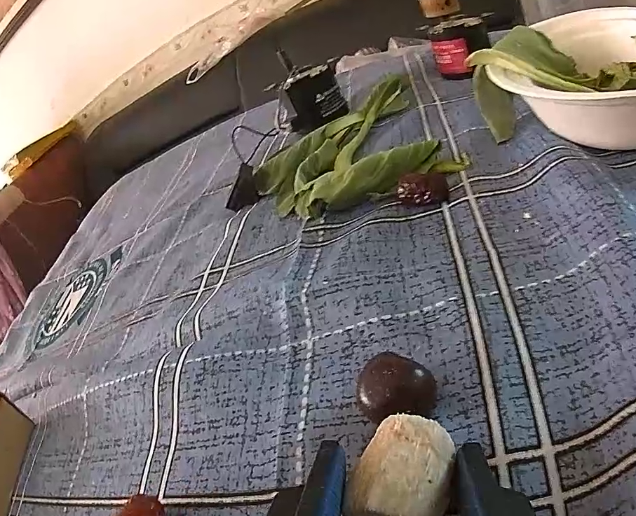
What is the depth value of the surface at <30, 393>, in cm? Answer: 29.4 centimeters.
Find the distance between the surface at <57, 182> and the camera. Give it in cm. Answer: The camera is 156.2 centimeters from the surface at <57, 182>.
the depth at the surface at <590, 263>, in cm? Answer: The camera is 14.2 centimeters from the surface at <590, 263>.
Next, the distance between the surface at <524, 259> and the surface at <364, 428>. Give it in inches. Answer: I get 3.8 inches.
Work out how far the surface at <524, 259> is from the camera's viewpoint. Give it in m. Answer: Around 0.165 meters.
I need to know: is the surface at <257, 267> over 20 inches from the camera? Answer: No
